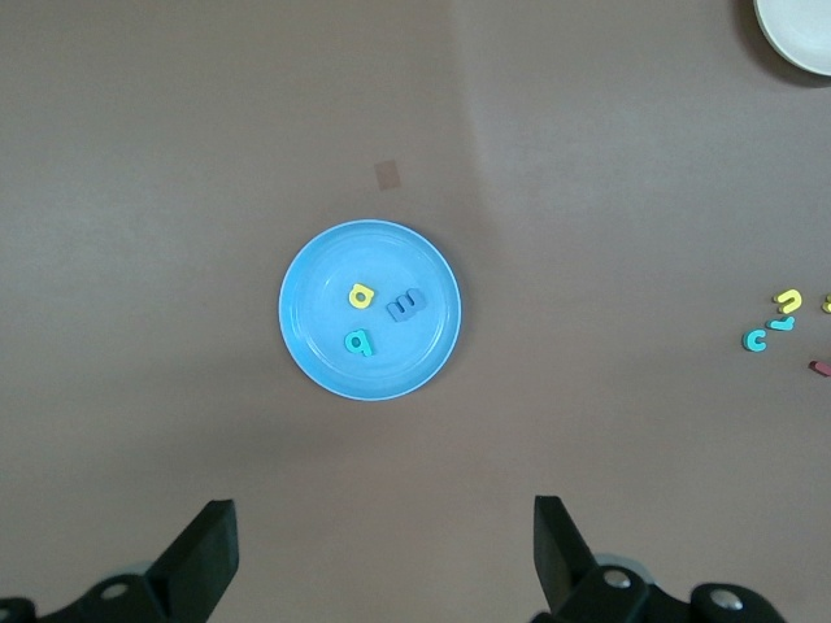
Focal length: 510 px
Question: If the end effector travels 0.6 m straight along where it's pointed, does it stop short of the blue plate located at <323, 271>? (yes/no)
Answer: No

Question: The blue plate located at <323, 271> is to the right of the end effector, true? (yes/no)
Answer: No

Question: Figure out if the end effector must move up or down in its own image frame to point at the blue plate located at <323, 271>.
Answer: up

